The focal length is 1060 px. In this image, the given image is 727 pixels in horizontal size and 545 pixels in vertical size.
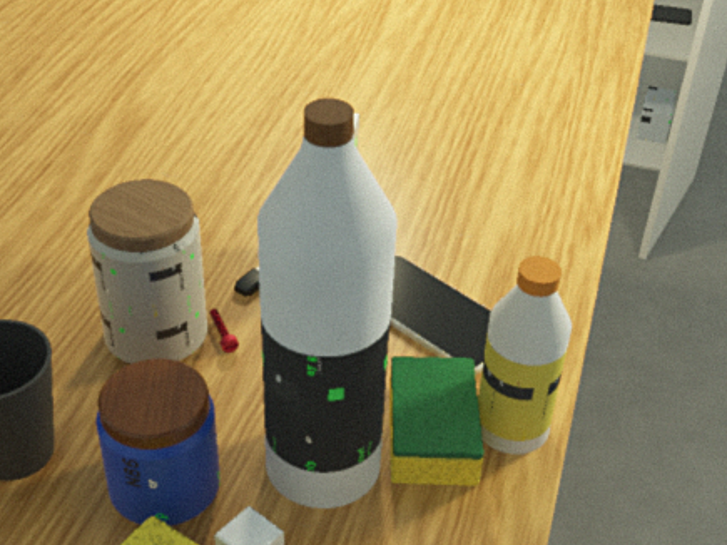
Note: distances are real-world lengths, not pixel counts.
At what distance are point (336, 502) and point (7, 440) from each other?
0.24m

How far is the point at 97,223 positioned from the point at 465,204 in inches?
16.21

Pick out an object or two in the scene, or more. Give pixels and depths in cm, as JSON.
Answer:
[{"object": "bottle", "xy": [325, 315], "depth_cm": 66.0}, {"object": "jar", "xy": [159, 442], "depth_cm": 70.4}, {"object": "sponge", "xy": [435, 422], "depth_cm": 80.1}]

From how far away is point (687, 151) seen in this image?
83.73 inches

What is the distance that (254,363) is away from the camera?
2.935 feet

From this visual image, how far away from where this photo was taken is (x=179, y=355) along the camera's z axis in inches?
34.75

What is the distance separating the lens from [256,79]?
1.27 m

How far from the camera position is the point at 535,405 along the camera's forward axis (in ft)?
2.61

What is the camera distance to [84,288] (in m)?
0.96

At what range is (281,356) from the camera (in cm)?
69.6

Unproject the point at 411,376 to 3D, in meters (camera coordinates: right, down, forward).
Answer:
(0.038, 0.082, 0.837)

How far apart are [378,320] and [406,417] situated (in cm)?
14.4

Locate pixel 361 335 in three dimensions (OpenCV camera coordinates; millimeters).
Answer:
(-1, 40, 680)

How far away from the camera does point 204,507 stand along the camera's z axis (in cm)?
76.6
